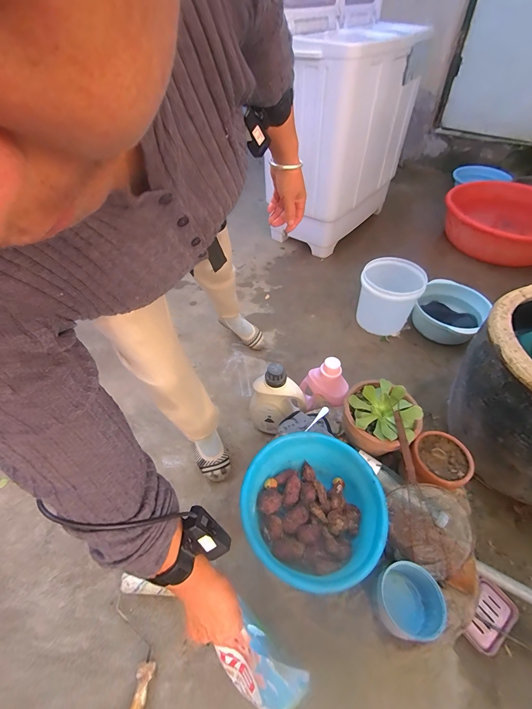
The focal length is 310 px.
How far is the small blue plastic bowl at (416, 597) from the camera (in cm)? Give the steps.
Opposite edges: (411, 561), (411, 642)
True size ~ 14.8 cm
Size in pixels = 642 - 561 = 81 px
Depth = focal length * true size / size in pixels = 310 * 14.8 / 81 = 56.6 cm
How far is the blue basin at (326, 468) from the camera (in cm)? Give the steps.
Opposite edges: (314, 431), (314, 594)
True size ~ 35.0 cm
Size in pixels = 594 - 431 = 163 px
Depth = focal length * true size / size in pixels = 310 * 35.0 / 163 = 66.6 cm
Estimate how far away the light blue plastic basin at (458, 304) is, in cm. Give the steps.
Opposite edges: (420, 296), (478, 330)
True size ~ 30.0 cm
Size in pixels = sqrt((478 - 420)**2 + (330 - 296)**2) = 67 px
Depth = focal length * true size / size in pixels = 310 * 30.0 / 67 = 138.8 cm
